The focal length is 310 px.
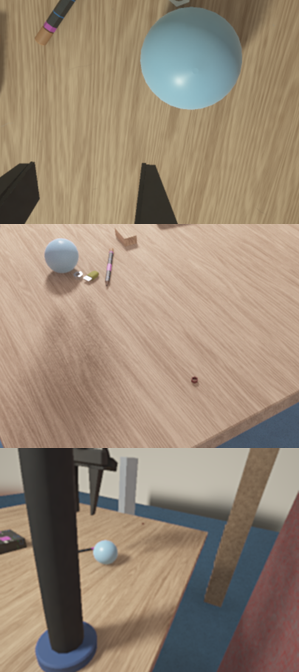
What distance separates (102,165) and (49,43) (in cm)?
11.1

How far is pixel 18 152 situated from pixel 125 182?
3.80 inches

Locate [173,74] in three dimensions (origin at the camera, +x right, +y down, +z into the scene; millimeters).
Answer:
(14, -21, 180)

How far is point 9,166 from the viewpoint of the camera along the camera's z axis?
0.924ft

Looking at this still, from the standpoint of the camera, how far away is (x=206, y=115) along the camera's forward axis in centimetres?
25.6

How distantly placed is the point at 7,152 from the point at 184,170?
0.154m

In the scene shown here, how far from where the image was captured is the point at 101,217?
29.7cm

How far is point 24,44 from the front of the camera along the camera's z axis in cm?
24.2

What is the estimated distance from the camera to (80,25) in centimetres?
23.5

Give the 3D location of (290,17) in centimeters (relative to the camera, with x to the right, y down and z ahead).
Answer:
(10.4, -7.0, 22.6)

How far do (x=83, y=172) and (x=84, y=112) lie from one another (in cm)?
5.7

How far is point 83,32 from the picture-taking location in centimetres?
23.7

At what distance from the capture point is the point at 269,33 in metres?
0.231

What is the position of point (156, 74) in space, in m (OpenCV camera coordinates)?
(0.004, -0.022, 0.186)

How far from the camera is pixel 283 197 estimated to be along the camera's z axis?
0.281 meters

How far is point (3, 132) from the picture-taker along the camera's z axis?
0.885 feet

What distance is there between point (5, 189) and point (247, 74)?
0.644 ft
